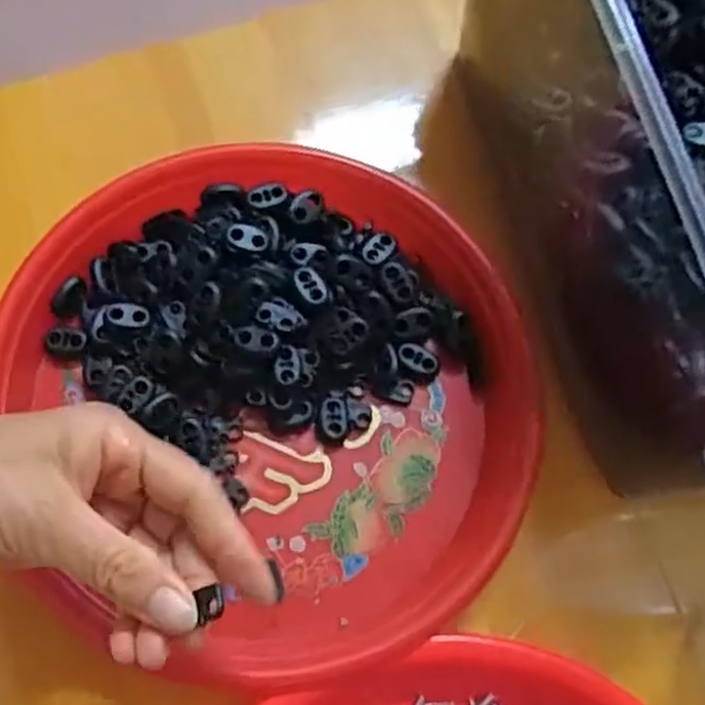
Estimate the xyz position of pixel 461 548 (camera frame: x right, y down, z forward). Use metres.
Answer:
(0.044, 0.084, 0.322)

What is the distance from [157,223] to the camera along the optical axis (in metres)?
0.366

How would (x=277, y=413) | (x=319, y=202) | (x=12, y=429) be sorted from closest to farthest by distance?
(x=12, y=429) → (x=277, y=413) → (x=319, y=202)

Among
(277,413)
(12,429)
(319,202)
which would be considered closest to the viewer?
(12,429)

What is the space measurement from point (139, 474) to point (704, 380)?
0.757 ft

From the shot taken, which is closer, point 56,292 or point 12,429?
point 12,429

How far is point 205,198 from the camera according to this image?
37.3cm

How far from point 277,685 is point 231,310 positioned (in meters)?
0.160

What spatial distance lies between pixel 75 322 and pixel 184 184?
83 millimetres

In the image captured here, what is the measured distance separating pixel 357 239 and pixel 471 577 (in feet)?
0.544

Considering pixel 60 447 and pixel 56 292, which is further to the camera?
pixel 56 292

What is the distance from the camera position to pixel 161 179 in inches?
14.20

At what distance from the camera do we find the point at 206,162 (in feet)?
1.208

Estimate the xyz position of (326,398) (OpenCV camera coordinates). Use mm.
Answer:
(-14, 22, 347)

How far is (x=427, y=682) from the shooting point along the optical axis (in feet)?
1.009

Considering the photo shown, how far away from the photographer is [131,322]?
13.33 inches

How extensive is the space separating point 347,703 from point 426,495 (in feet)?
0.322

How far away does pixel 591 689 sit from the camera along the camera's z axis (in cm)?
30.3

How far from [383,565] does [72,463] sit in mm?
150

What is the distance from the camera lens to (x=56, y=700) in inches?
11.73

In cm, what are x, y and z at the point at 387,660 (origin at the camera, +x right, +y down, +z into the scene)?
(1.3, 12.4, 29.6)

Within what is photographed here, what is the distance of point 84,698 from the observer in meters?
0.299
